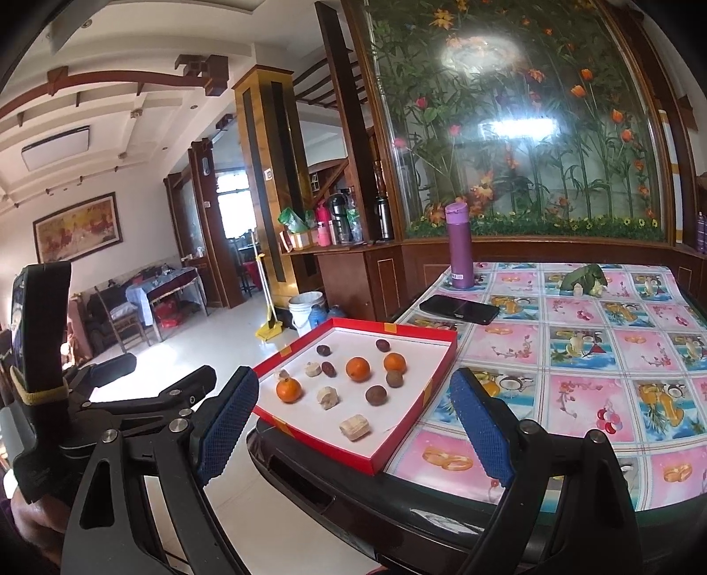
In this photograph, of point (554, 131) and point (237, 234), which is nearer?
point (554, 131)

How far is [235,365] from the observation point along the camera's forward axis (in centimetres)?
205.0

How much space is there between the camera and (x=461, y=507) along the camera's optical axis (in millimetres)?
167

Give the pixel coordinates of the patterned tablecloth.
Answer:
(597, 354)

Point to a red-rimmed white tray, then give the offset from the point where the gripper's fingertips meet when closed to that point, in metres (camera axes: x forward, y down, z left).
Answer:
(435, 374), offset (0.187, 0.061, -0.104)

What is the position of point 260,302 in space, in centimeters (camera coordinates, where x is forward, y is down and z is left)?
(358.8, 9.2, 124.5)

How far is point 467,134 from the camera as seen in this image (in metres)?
1.247

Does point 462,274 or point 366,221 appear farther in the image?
point 366,221

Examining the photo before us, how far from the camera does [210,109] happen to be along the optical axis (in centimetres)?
244.9

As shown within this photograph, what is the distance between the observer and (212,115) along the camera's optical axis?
247.3 centimetres

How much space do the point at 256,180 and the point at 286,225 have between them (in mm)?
595

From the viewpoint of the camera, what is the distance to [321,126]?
4.503m

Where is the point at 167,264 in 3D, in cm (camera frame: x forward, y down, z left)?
(420.0, -57.6, 343.8)

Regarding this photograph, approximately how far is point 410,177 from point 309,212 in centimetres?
100.1

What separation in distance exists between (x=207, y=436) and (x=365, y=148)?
1.981 metres

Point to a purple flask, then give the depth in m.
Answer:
(460, 239), 0.643 m

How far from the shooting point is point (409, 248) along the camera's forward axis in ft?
5.474

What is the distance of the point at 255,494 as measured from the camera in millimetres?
888

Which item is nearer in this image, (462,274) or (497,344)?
(497,344)

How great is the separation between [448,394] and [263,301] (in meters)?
3.558

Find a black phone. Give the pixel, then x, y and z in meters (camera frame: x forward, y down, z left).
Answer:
[460, 308], at (0.537, 0.028, -0.227)
